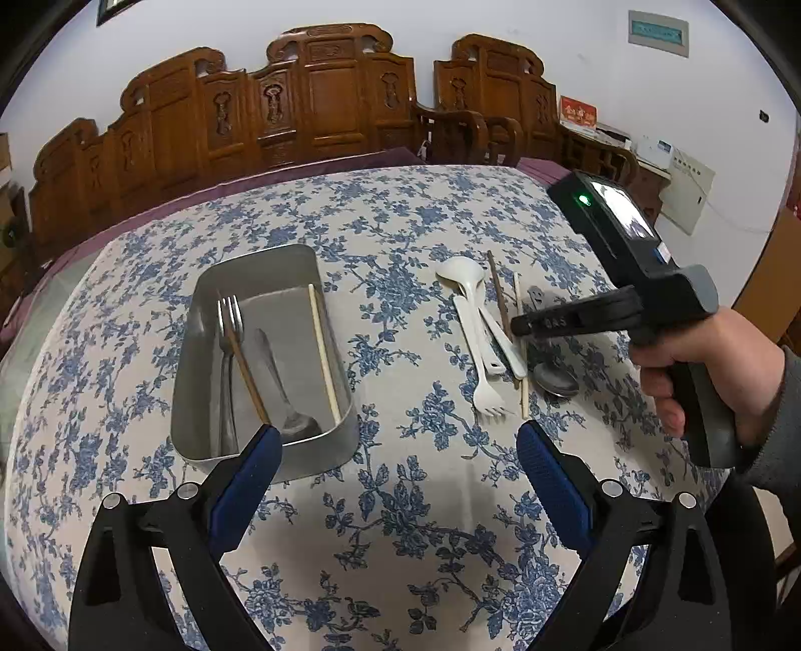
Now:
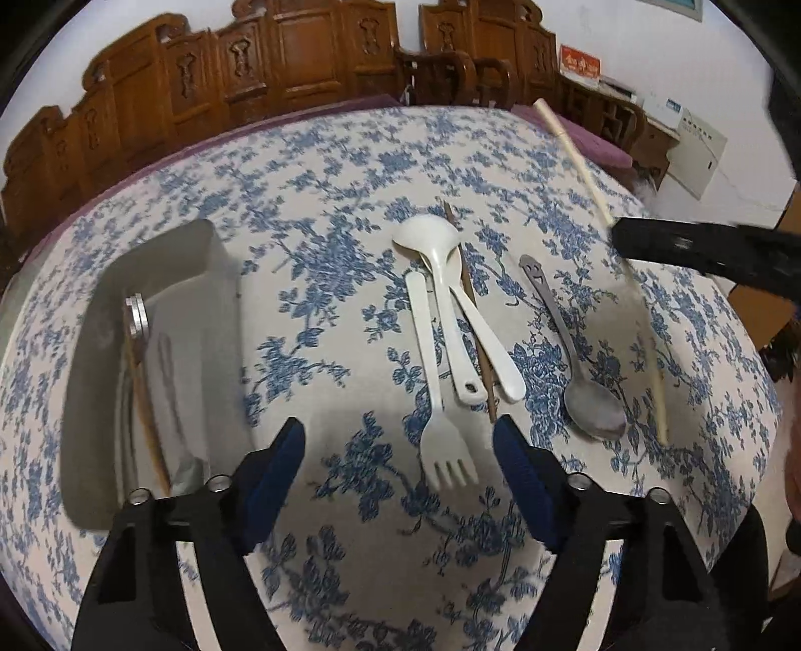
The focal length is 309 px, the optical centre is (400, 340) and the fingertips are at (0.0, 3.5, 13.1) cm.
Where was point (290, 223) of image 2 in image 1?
[358, 257]
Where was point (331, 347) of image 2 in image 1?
[405, 342]
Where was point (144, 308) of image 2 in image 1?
[238, 309]
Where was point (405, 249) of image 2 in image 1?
[447, 279]
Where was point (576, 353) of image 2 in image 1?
[570, 349]
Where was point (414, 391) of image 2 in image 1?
[465, 369]
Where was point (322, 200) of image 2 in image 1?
[378, 241]
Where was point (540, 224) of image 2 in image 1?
[543, 264]
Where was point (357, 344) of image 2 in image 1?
[423, 340]
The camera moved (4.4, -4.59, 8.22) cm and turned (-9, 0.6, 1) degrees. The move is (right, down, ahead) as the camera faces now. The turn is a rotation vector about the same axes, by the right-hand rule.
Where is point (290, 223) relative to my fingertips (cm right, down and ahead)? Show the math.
Same point in image 1: (358, 257)
Lens distortion: too large to triangulate
Depth by eye ≈ 25.9 cm
Right of the camera ≈ -10.2 cm
Down from the camera ≈ -10.9 cm
From the fingertips = (right, down, depth) - fingertips = (-10.2, -10.9, 25.9) - (0.0, 3.5, 13.1) = (-10.2, -14.4, 12.8) cm
Between the fingers? no
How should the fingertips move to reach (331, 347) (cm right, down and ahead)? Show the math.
Same point in image 1: (405, 342)
Lens distortion: small
Corrected for the turn = (405, 342) rotated by (9, -0.6, -1) degrees = (401, 293)
Parallax in x = 401 - 331 = 70 px
Pixels from centre = 401 - 400 = 1 px
Depth = (focal length × move right - pixels from centre × move ahead) / parallax = (309 × 4.4 - 1 × 8.22) / 70 = (1359.6 - 8.22) / 70 = 1351.38 / 70 = 19.3 cm
Right of the camera = (x - centre x) × depth / focal length = (331 - 400) × 19.3 / 309 = -4.3 cm
Down from the camera = (y - centre y) × depth / focal length = (347 - 340) × 19.3 / 309 = 0.4 cm
From the fingertips = (right, down, depth) - fingertips = (-4.3, 0.4, 19.3) - (0.0, 3.5, 13.1) = (-4.3, -3.1, 6.2) cm
Between the fingers? no
